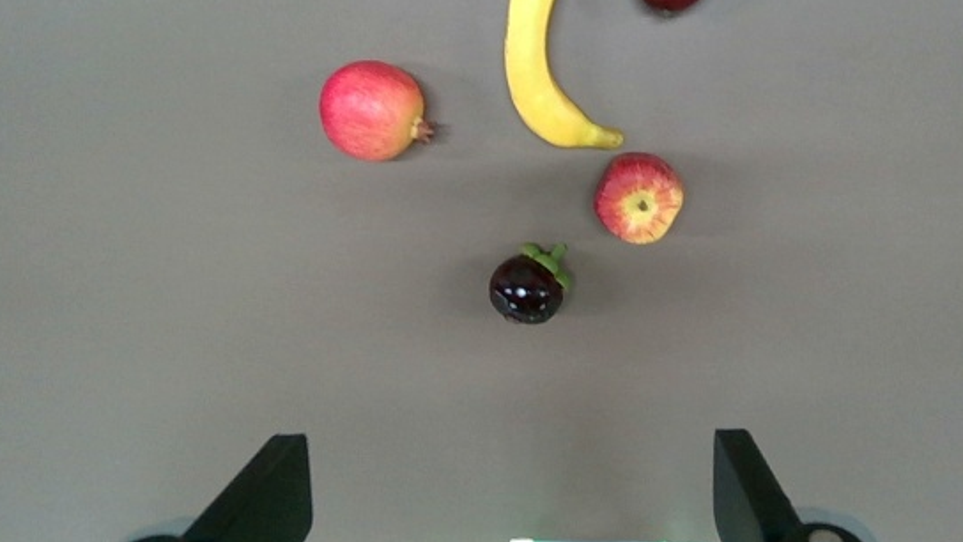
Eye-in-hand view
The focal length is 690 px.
Does the end effector need a leftward or rightward shift to align with the apple at [638, 199]?
a) right
b) left
=> a
What's the approach distance from the fingertips to the apple at [638, 199]?
a) 36cm
b) 53cm
=> a
In the wrist camera's image, what's the vertical gap between the banana at [540, 101] and the gripper's pointing direction?
a) 10cm down
b) 10cm up
=> b
How far forward, along the gripper's axis, is the banana at [540, 101] from the tips of the jaws?
a) 88cm
b) 136cm
c) 37cm
d) 57cm
=> c
